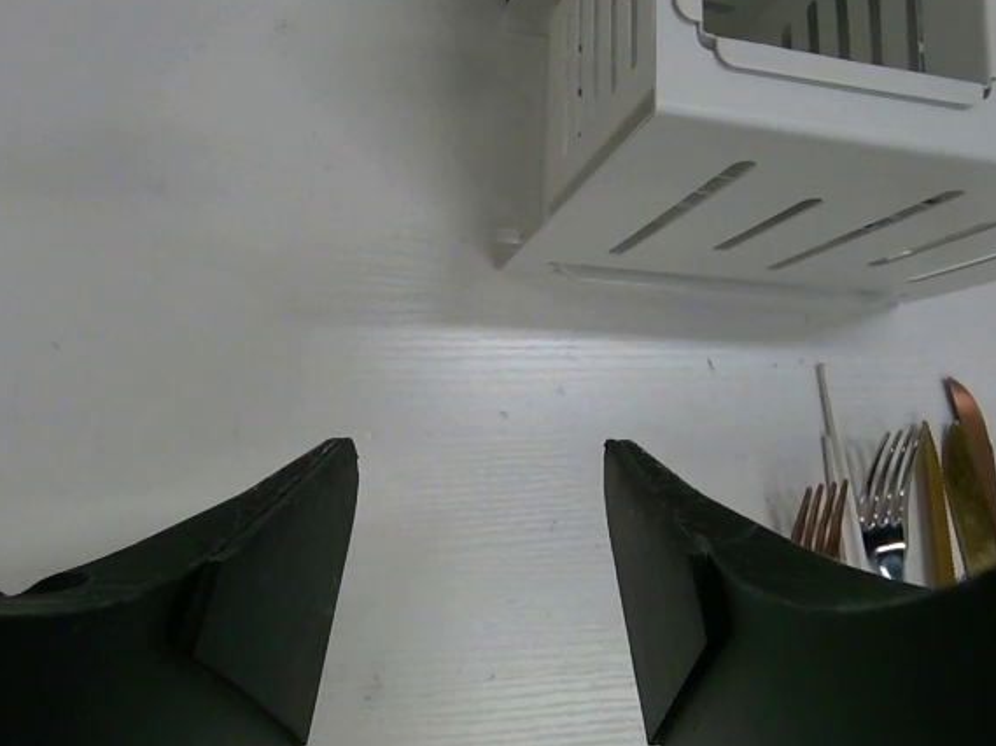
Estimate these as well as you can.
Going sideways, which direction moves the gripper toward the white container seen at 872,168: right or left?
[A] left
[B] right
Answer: B
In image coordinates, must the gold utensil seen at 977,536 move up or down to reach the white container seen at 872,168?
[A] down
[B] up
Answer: B
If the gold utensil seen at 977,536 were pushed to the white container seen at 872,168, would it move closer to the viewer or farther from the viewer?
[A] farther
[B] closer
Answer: B
